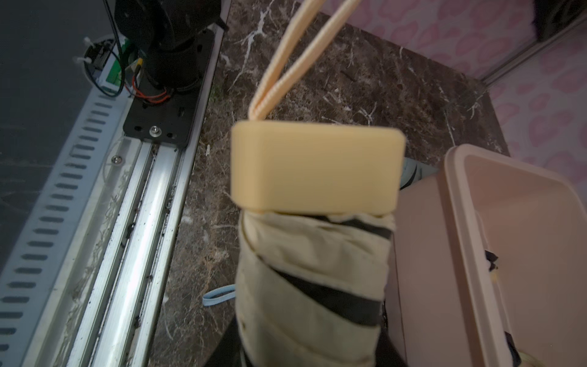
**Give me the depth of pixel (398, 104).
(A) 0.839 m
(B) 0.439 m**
B

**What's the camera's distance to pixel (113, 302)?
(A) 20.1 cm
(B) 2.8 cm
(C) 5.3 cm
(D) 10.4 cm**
A

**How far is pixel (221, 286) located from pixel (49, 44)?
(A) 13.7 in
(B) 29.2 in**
A

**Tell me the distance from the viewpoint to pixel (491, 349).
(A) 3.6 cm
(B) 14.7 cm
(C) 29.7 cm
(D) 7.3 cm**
B

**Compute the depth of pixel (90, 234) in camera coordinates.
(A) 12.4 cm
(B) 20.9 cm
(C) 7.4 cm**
B

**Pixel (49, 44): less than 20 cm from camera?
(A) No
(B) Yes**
A

